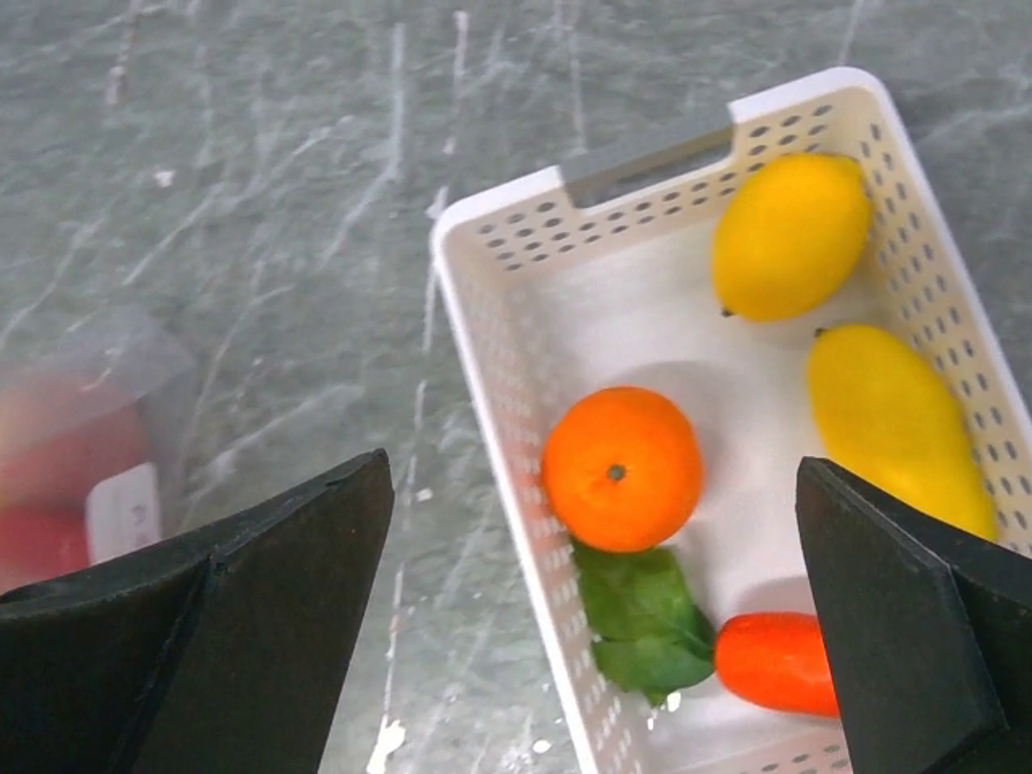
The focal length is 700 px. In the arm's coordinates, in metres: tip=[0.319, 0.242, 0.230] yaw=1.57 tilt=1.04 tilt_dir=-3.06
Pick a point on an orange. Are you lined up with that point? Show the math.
Orange: pixel (621, 468)
Going straight down, the gripper lands at: (657, 486)
Offset right in the picture ≈ -0.015 m
Offset up in the picture ≈ 0.008 m
Picture right, in the arm's axes = (cos(yaw), sin(yaw)) = (cos(1.57), sin(1.57)) = (0.001, 1.000)
Picture up, in the arm's axes = (-sin(yaw), cos(yaw)) = (-1.000, 0.001)
Move = offset right × picture right + offset up × picture up = -0.015 × (0.001, 1.000) + 0.008 × (-1.000, 0.001) = (-0.008, -0.015) m
Goal = tip + move = (0.319, 0.242) + (-0.008, -0.015) = (0.311, 0.227) m
Distance to move = √((-0.008)² + (-0.015)²) = 0.017 m
Lined up (within 0.02 m)? 0.017 < 0.02, so yes
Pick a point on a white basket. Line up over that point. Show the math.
White basket: pixel (481, 347)
Going straight down, the gripper lands at: (657, 486)
Offset right in the picture ≈ -0.079 m
Offset up in the picture ≈ 0.062 m
Picture right, in the arm's axes = (cos(yaw), sin(yaw)) = (cos(1.57), sin(1.57)) = (0.001, 1.000)
Picture up, in the arm's axes = (-sin(yaw), cos(yaw)) = (-1.000, 0.001)
Move = offset right × picture right + offset up × picture up = -0.079 × (0.001, 1.000) + 0.062 × (-1.000, 0.001) = (-0.062, -0.079) m
Goal = tip + move = (0.319, 0.242) + (-0.062, -0.079) = (0.257, 0.163) m
Distance to move = √((-0.062)² + (-0.079)²) = 0.100 m
Lined up before the move (within 0.02 m)? 0.100 ≥ 0.02, so no
